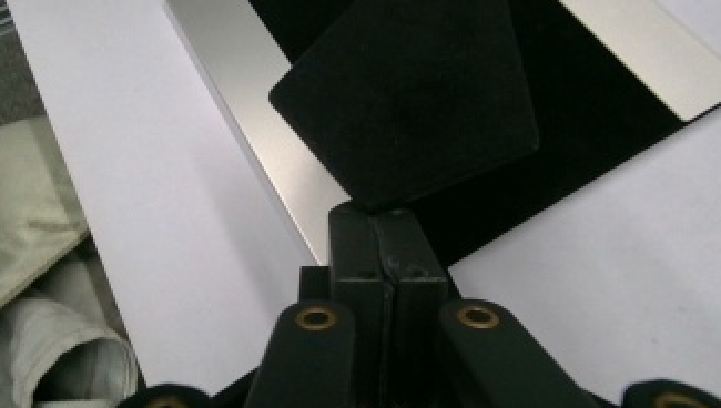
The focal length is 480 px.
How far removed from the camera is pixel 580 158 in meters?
0.172

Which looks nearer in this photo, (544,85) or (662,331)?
(662,331)

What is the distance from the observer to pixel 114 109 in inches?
7.29

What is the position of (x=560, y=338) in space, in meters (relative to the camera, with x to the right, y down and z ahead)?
(0.061, 0.041, 0.151)

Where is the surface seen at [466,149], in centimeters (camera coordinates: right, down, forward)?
(2.1, -1.1, 9.8)

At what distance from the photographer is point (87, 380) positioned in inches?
7.34

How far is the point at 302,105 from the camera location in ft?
0.361

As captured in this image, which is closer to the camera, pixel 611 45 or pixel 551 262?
pixel 551 262

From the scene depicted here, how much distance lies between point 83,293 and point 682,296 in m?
0.235

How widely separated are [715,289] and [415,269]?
5.01 inches

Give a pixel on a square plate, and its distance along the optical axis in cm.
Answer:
(222, 21), 19.7 cm

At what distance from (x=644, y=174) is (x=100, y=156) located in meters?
0.196

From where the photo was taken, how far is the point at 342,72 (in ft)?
0.365

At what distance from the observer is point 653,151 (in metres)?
0.174

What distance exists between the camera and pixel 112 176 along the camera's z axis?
0.573 feet

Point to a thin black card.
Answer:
[407, 76]

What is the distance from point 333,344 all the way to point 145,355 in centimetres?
11.4

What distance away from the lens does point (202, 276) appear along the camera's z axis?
0.525 feet

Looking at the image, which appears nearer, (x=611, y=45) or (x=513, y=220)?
(x=513, y=220)
